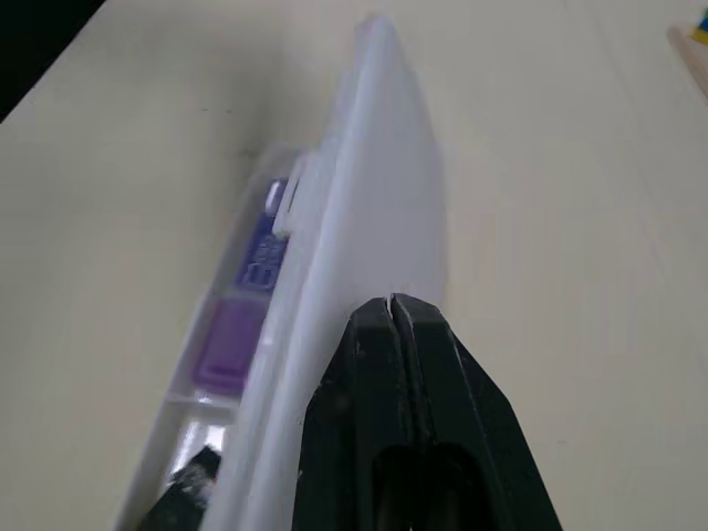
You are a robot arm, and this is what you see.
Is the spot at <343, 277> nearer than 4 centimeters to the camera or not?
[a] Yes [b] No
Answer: [b] No
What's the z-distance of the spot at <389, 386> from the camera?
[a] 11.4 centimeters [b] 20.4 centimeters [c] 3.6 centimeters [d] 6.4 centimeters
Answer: [d] 6.4 centimeters
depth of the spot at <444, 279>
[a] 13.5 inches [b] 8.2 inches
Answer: [b] 8.2 inches
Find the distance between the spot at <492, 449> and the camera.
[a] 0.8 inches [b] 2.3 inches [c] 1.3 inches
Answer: [b] 2.3 inches
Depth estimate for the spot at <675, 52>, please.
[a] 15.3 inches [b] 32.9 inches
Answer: [a] 15.3 inches
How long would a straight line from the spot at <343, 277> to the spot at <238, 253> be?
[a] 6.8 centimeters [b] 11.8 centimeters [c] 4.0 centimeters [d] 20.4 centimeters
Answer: [b] 11.8 centimeters
